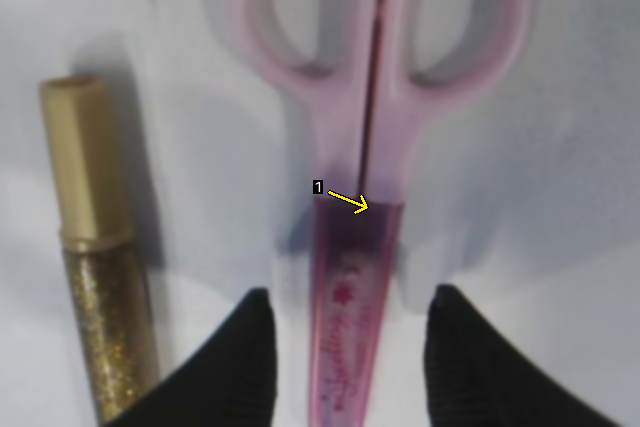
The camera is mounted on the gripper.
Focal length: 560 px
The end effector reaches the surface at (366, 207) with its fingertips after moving 0.4 cm to the right, 2.2 cm up and 0.2 cm forward.
